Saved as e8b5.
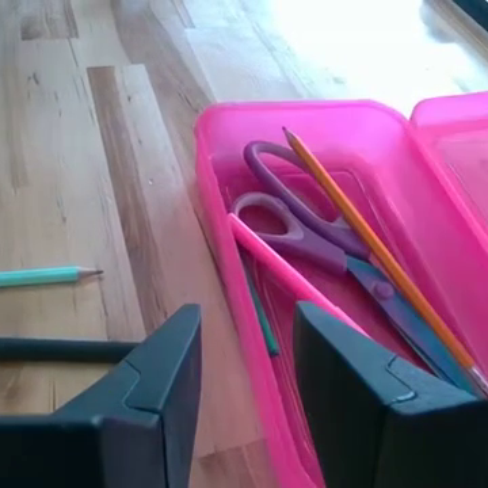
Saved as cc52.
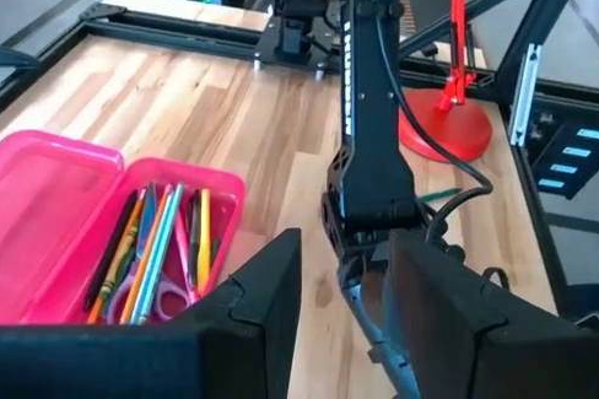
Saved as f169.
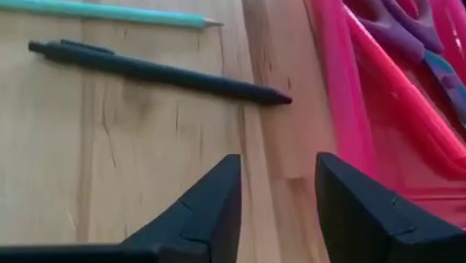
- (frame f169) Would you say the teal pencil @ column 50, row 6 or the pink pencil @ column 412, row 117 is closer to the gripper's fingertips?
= pink pencil
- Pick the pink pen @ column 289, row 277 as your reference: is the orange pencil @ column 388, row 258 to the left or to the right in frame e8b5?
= right
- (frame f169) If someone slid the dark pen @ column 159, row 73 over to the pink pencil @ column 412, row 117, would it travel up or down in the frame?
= down
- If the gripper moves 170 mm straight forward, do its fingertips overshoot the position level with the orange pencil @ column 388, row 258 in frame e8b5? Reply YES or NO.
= YES.
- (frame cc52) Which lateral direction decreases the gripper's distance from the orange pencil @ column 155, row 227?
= left
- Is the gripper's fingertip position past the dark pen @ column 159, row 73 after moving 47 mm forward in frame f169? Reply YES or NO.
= NO.
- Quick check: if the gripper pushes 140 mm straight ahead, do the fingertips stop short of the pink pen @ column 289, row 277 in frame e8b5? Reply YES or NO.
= NO.
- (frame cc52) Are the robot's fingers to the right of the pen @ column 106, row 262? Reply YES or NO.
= YES.
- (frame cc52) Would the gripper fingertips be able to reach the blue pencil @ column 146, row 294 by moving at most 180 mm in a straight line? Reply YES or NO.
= NO.
